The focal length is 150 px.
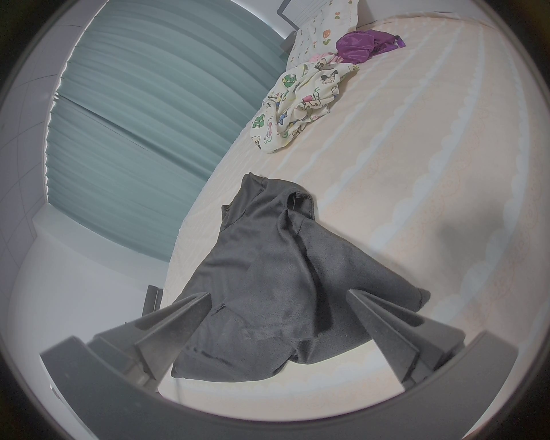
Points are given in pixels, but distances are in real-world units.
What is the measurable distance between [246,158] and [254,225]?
355 millimetres

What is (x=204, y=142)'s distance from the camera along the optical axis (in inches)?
50.60

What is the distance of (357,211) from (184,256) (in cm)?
75.2

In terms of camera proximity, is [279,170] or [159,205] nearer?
[279,170]

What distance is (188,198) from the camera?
1612mm

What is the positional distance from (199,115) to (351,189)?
1.556 m

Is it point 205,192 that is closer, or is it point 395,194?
point 395,194

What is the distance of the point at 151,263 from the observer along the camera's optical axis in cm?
191.0

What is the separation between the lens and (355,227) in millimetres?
131

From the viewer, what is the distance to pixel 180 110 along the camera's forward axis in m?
1.020

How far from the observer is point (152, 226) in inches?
66.22

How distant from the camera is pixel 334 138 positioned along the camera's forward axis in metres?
0.200

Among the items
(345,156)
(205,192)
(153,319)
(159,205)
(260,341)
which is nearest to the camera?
(153,319)

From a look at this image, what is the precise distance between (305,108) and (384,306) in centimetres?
31.4

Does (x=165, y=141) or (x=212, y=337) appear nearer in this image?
(x=212, y=337)

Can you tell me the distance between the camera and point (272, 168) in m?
0.308

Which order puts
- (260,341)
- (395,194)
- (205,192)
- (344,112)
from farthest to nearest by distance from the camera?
(205,192)
(344,112)
(260,341)
(395,194)

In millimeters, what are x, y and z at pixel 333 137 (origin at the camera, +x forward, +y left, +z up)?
(203, -90, 127)

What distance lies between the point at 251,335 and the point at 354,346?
12.0cm

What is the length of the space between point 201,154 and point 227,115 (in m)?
0.472

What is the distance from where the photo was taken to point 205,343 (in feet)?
0.712

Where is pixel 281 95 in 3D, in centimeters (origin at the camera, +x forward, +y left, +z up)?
(30.6, -1.7, 31.1)

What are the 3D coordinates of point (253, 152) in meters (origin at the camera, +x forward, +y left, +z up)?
(0.468, 0.070, 0.224)
